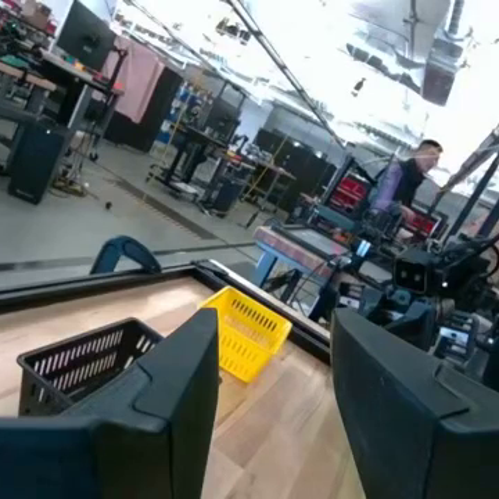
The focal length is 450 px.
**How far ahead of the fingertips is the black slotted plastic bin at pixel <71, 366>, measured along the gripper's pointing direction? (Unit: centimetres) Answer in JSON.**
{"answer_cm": 22.3}

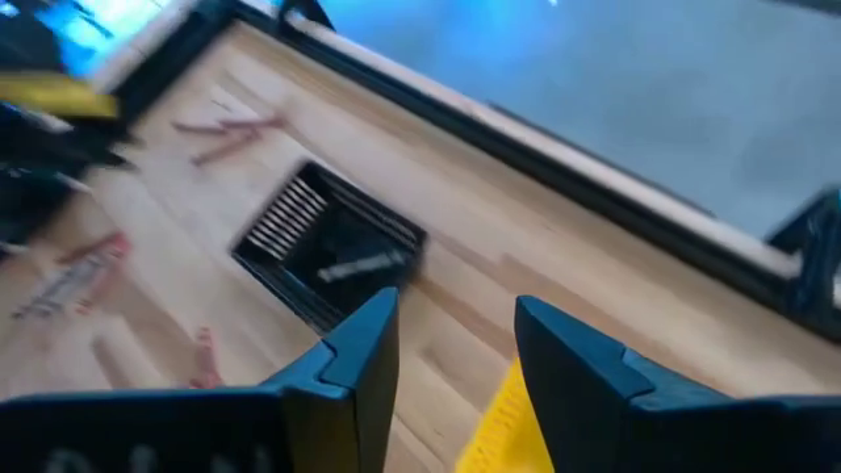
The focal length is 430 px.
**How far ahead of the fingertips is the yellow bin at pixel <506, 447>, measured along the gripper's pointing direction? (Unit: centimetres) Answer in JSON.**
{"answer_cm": 13.8}

